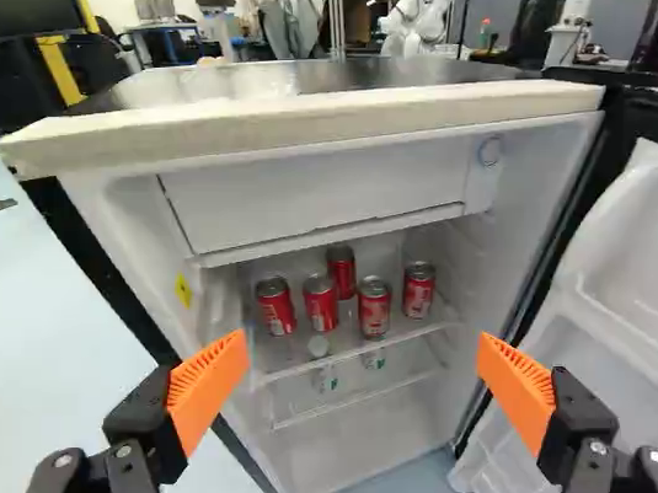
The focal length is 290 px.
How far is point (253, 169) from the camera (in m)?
0.27
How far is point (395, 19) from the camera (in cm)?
181.2
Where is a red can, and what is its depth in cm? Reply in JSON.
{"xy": [273, 294], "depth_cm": 48.8}
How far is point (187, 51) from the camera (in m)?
4.84
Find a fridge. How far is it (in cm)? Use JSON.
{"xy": [571, 214], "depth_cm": 32.5}
